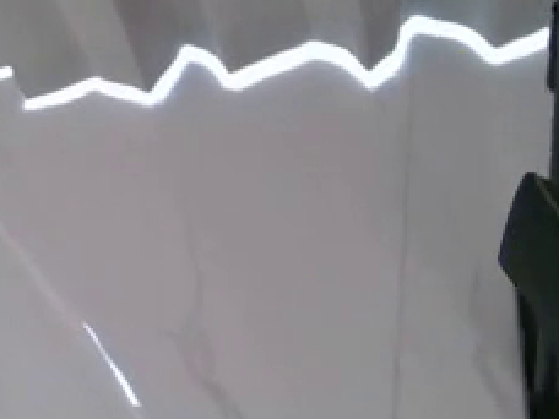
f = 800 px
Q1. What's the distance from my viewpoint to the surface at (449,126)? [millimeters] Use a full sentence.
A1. The distance from the camera to the surface at (449,126) is 1094 mm.

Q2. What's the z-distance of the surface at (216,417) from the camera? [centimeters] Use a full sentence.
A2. The camera is separated from the surface at (216,417) by 89.2 cm.

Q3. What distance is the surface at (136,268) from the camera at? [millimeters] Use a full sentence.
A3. From where the picture was taken, the surface at (136,268) is about 1026 mm away.

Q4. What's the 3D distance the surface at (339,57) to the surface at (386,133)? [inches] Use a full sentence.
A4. The Euclidean distance from the surface at (339,57) to the surface at (386,133) measures 6.4 in.

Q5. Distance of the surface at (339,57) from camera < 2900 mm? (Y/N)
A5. Y

